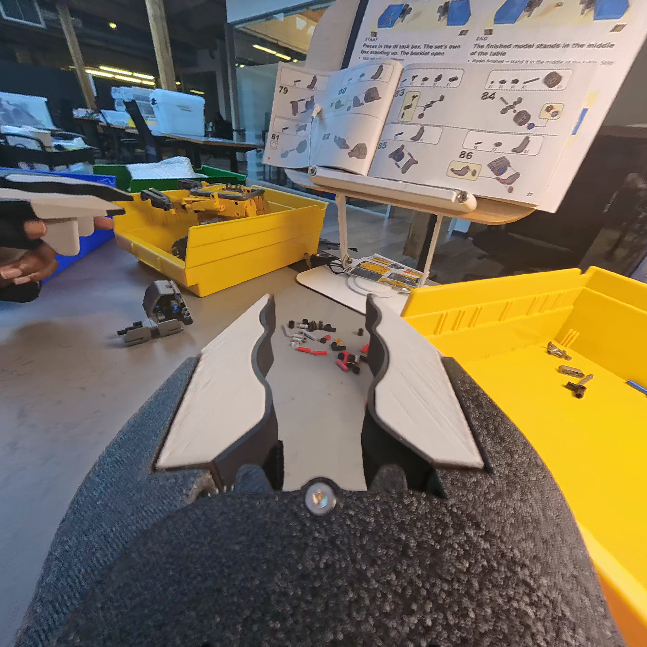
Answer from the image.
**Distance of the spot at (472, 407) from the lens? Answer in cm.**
Looks like 7.5 cm.

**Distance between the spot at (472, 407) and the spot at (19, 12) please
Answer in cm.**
Approximately 840.7 cm.

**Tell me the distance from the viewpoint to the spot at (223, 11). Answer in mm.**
Estimated at 4813 mm.

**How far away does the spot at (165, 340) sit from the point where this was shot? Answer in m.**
Approximately 0.305 m.

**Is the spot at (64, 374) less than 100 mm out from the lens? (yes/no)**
No.

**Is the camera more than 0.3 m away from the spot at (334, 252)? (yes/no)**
Yes.

